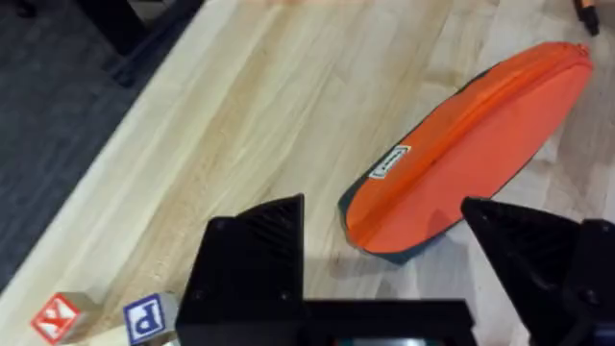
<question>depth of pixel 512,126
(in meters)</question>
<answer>0.256</answer>
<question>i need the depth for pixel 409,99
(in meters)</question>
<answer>0.350</answer>
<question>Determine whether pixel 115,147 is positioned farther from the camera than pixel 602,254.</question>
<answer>Yes</answer>
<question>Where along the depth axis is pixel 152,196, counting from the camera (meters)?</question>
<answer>0.334</answer>
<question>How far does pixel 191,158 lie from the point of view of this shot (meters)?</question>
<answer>0.345</answer>
